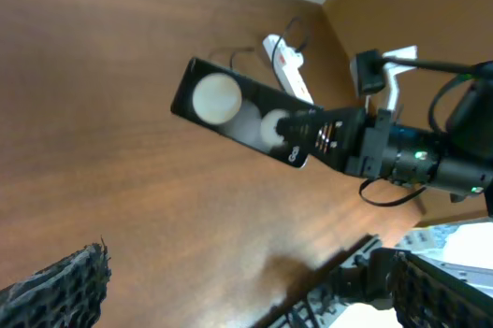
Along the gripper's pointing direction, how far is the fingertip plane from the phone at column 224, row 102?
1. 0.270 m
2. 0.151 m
1.
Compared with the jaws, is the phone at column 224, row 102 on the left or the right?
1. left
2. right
1.
